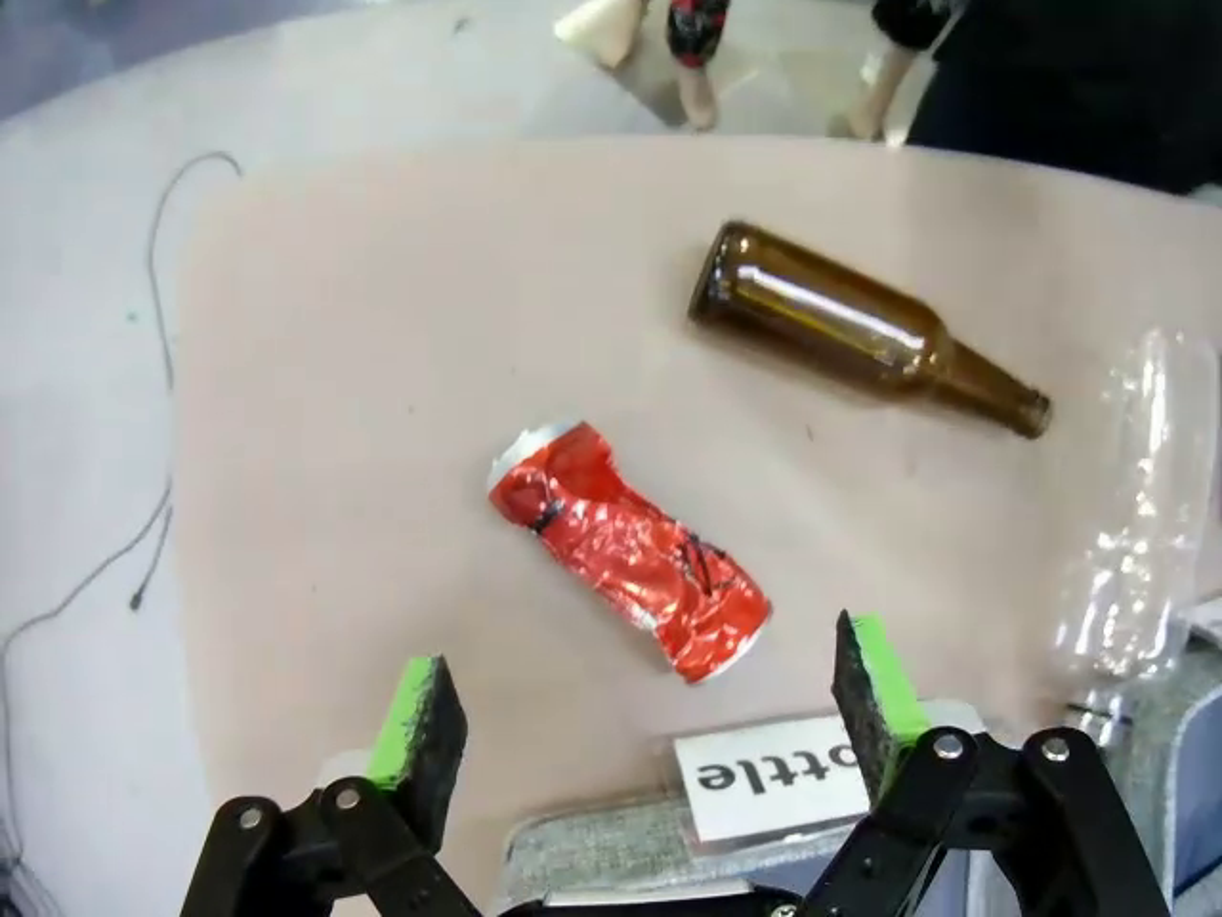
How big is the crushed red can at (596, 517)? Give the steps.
Real size ≈ 12.4 cm
Opposite edges: (516, 442), (742, 653)
Apparent size = sqrt((742 - 516)^2 + (653 - 442)^2) = 309 px
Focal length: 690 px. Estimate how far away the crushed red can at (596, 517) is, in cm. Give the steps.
Distance from the camera = focal length * real size / apparent size = 690 * 12.4 / 309 = 27.7 cm
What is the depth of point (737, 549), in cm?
32.0
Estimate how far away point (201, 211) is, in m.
0.317
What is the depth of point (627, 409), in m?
0.324
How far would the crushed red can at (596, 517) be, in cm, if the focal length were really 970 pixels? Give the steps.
Distance from the camera = focal length * real size / apparent size = 970 * 12.4 / 309 = 38.9 cm
